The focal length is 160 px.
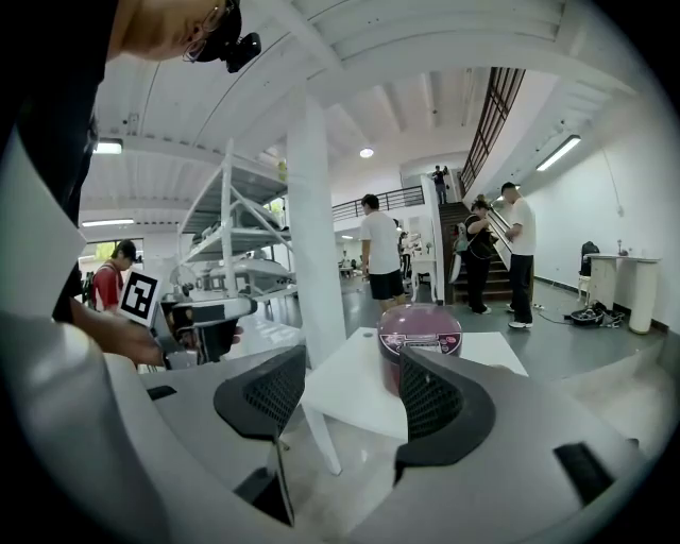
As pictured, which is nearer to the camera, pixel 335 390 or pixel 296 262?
pixel 335 390

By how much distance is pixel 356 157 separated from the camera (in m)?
6.470

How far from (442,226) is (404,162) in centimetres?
531.6

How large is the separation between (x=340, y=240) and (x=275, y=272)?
21.262 ft

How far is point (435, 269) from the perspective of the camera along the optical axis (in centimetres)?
261.4

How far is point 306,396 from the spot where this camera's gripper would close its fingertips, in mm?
530

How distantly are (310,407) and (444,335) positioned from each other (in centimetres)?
47.0

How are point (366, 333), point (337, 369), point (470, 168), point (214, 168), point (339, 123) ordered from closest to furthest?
point (337, 369), point (366, 333), point (214, 168), point (470, 168), point (339, 123)

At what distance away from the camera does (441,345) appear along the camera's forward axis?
0.334 metres

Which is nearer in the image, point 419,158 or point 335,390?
point 335,390

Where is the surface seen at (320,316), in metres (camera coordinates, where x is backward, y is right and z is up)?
(-1.070, -0.191, -0.313)

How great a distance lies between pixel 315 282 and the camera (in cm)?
104.9

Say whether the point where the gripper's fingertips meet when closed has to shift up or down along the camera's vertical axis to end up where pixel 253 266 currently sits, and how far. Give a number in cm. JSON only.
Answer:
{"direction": "up", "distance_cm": 8.1}

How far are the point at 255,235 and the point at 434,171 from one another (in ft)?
23.563

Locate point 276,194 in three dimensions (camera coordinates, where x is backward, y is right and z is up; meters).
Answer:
(-1.310, -0.649, 0.689)

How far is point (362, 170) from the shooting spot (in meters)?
6.521

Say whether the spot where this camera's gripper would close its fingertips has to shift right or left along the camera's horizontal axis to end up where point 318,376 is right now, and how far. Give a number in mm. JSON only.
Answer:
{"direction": "left", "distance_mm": 111}

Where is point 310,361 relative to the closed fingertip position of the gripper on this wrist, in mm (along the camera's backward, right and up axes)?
(-1058, -291, -676)

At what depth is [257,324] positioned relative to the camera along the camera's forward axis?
1485 millimetres

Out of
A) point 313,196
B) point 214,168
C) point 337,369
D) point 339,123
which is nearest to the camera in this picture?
point 337,369

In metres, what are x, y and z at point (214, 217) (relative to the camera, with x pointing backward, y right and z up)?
(-1.363, -1.421, 0.566)

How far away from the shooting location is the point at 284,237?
1.129 metres

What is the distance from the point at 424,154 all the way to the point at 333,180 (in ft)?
13.789

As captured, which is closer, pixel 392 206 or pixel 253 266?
pixel 253 266

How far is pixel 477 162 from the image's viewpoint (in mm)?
3058

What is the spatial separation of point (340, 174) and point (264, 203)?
6711 millimetres

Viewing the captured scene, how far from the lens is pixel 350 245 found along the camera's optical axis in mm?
7287
